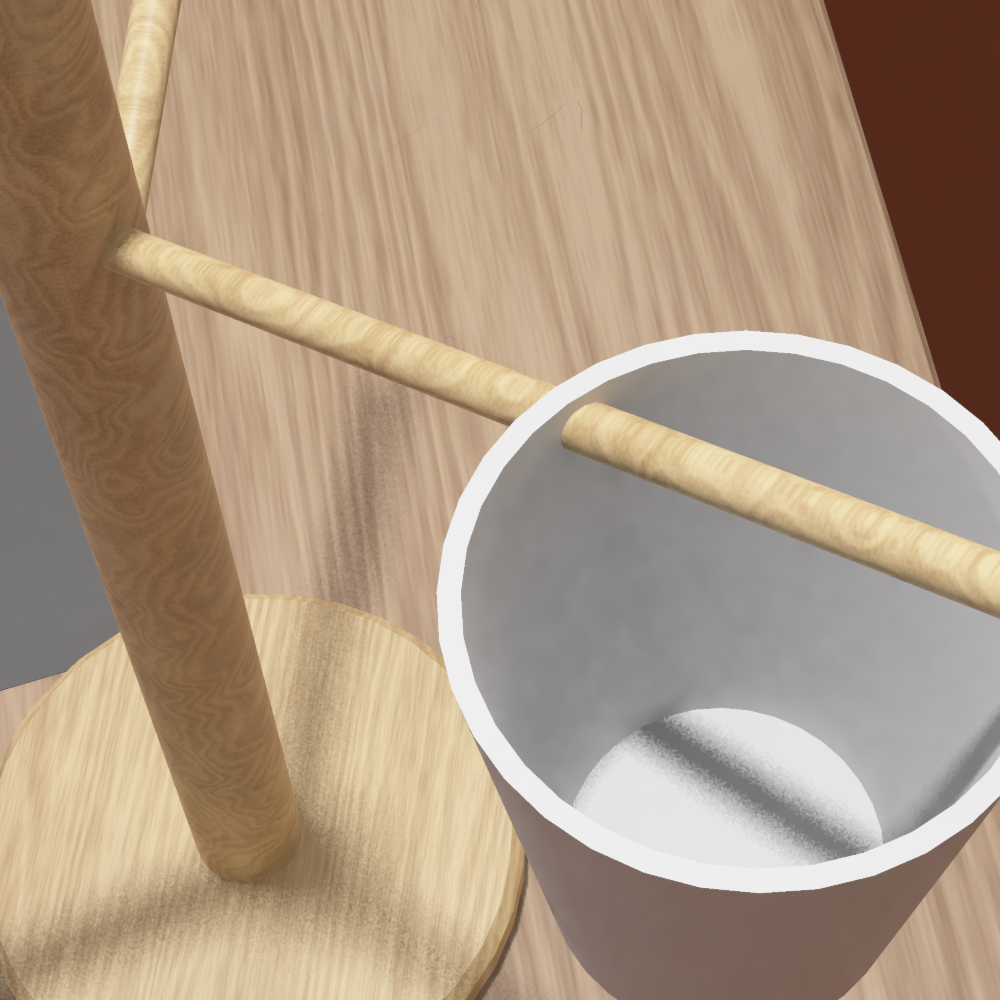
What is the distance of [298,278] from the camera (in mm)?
714

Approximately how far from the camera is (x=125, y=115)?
17.24 inches

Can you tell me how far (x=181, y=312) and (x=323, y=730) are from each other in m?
0.142

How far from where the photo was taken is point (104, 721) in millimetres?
633

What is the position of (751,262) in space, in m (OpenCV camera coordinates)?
(0.070, -0.066, 0.712)

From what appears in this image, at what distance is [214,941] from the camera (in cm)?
60.4

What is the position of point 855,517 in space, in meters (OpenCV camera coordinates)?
(0.043, 0.002, 0.307)

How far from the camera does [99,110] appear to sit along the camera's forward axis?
36.9cm

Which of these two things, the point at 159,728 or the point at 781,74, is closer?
the point at 159,728

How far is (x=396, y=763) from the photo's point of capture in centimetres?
62.5

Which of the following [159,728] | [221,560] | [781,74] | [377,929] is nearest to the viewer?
[221,560]

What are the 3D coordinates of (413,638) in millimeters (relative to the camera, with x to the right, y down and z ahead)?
(-22, 35, 644)

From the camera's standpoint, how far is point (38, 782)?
62.6cm

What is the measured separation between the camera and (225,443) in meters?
0.688

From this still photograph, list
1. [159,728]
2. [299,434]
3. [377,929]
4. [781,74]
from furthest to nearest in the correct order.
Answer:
[781,74] > [299,434] > [377,929] > [159,728]

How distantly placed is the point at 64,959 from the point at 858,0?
0.624 m

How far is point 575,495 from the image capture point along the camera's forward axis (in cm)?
34.7

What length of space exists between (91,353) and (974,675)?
15.2 centimetres

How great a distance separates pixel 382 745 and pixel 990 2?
1.294ft

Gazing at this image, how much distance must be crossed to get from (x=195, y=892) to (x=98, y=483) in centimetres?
19.0

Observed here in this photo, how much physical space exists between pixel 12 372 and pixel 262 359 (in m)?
0.069

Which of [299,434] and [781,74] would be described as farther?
[781,74]
